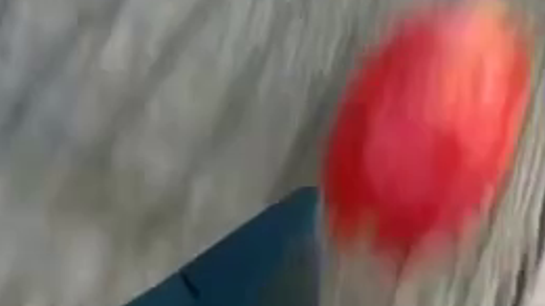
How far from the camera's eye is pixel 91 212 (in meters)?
0.237

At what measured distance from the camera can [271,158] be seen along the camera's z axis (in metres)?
0.261

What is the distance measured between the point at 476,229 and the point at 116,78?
0.150 meters

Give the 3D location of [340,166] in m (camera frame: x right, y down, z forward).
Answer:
(0.025, 0.005, 0.245)

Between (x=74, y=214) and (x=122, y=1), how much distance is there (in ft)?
0.257

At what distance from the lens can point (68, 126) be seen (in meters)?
0.242

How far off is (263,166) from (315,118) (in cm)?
2.9

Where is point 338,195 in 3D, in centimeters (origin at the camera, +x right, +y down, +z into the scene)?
(2.4, 1.5, 24.5)

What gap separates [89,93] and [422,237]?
124mm

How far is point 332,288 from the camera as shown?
25.0 cm

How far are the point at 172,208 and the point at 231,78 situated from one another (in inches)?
2.13

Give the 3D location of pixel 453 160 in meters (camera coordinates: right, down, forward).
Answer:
(0.062, 0.003, 0.231)

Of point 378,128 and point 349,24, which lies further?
point 349,24

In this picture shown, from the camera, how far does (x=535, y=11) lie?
31.4cm

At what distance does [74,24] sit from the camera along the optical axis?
252 mm

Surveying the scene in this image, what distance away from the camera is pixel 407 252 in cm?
24.6

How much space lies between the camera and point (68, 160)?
23.9 centimetres

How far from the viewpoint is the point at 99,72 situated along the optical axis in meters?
0.250

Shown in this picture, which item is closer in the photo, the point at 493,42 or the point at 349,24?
the point at 493,42

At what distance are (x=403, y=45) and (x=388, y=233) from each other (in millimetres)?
68
